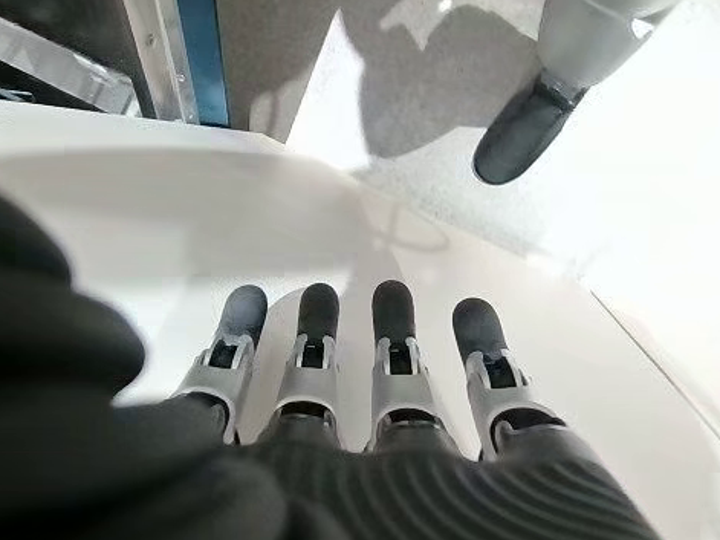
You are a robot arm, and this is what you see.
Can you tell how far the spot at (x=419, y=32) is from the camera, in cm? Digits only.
50.5

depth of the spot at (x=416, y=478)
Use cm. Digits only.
6.6

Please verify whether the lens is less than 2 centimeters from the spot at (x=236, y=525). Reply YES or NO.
NO

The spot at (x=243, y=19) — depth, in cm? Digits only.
54.8

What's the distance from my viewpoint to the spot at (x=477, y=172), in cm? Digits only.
54.9

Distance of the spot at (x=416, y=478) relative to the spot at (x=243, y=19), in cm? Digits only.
59.9

